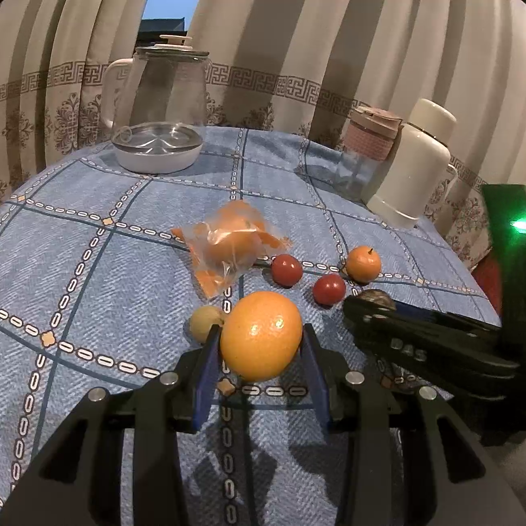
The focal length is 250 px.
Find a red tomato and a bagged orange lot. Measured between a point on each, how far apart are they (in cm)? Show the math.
Red tomato: at (328, 291), depth: about 20.7 cm
Bagged orange lot: at (224, 245), depth: about 19.2 cm
Offset across the image: about 9.3 cm
Depth offset = 20.7 - 19.2 = 1.5 cm
Straight-line distance = sqrt(offset across the image^2 + depth offset^2) = sqrt(9.3^2 + 1.5^2) = 9.4 cm
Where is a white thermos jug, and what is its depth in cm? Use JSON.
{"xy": [400, 190], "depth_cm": 38.0}
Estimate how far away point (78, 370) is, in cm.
11.6
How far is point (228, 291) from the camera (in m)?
0.202
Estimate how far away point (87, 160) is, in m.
0.284
